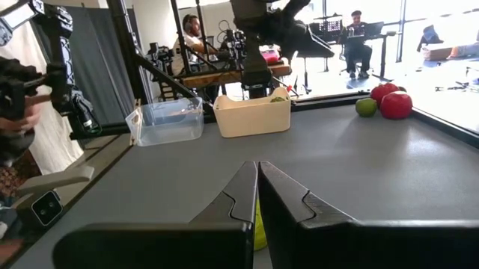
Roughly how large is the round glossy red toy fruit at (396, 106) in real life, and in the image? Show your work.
Physical span: about 6.3 cm
Endpoints: (396, 92), (396, 119)
Apparent span = 119 - 92 = 27 px
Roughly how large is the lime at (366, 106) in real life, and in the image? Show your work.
Physical span: about 4.7 cm
Endpoints: (366, 98), (366, 116)
Apparent span = 116 - 98 = 18 px
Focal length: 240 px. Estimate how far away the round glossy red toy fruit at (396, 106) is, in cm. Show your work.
Depth = focal length * physical span / apparent span = 240 * 6.3 / 27 = 56.0 cm
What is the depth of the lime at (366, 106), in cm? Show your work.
Depth = focal length * physical span / apparent span = 240 * 4.7 / 18 = 62.7 cm
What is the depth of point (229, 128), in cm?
61.1
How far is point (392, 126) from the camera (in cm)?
53.6
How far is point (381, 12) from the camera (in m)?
3.049
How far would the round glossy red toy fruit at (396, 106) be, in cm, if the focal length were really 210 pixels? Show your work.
Depth = focal length * physical span / apparent span = 210 * 6.3 / 27 = 49.0 cm
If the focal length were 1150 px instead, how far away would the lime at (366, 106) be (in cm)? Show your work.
Depth = focal length * physical span / apparent span = 1150 * 4.7 / 18 = 300.3 cm
